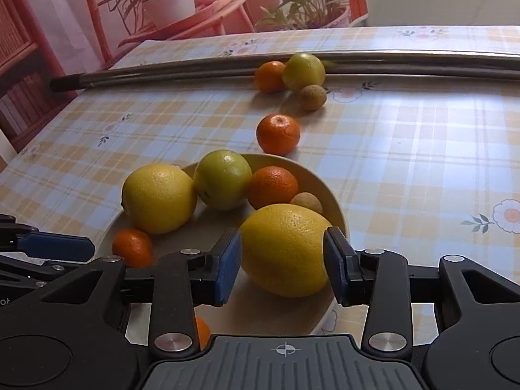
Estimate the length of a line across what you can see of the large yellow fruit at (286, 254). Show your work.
Real span ≈ 5.7 cm
Edge pixels: (284, 202), (288, 298)
Span in pixels = sqrt((288 - 284)^2 + (298 - 202)^2) = 96 px
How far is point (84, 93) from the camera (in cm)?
60.6
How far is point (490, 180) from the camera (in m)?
0.25
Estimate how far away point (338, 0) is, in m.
1.16
